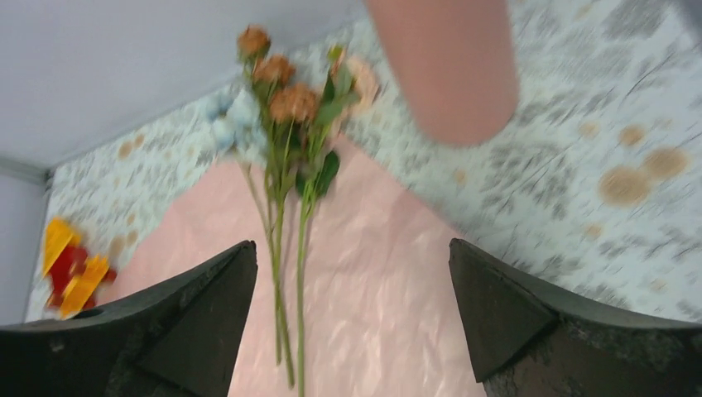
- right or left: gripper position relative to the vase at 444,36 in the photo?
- Left.
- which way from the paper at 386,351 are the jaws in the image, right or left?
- Left.
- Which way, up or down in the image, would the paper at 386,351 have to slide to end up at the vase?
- Up.
